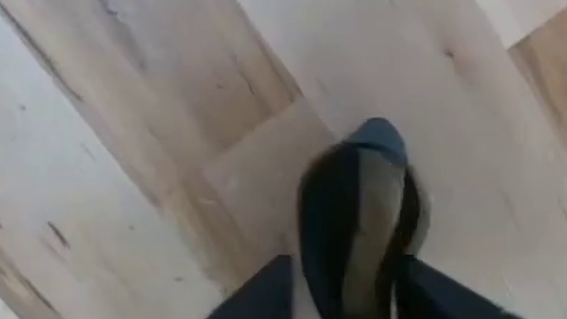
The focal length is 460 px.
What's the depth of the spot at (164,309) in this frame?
About 11.1 centimetres.

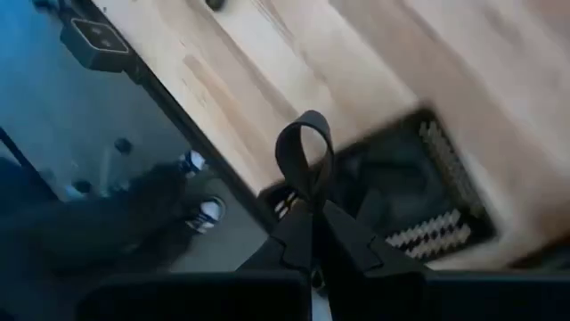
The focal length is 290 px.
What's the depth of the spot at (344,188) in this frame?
About 27.3 centimetres.

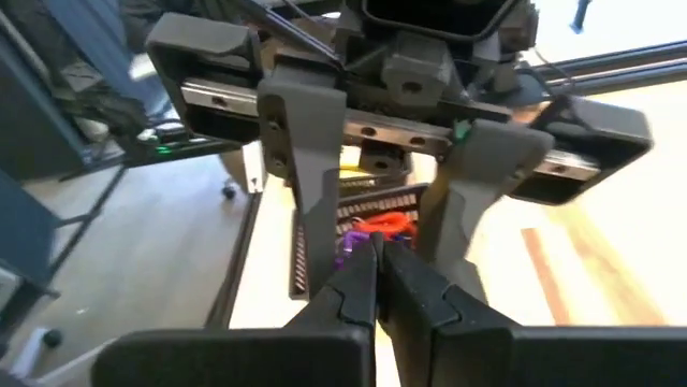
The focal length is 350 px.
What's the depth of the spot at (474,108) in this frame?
About 13.4 centimetres.

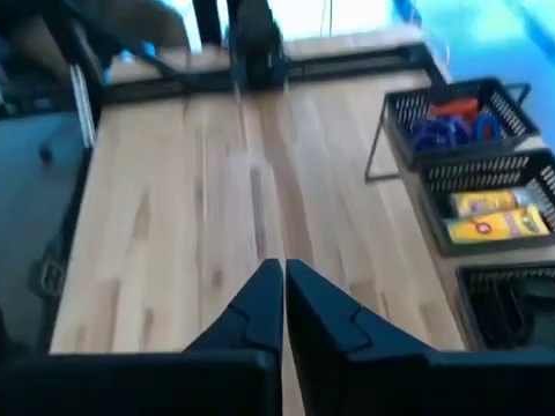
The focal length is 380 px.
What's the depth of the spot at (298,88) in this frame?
About 81.7 centimetres.

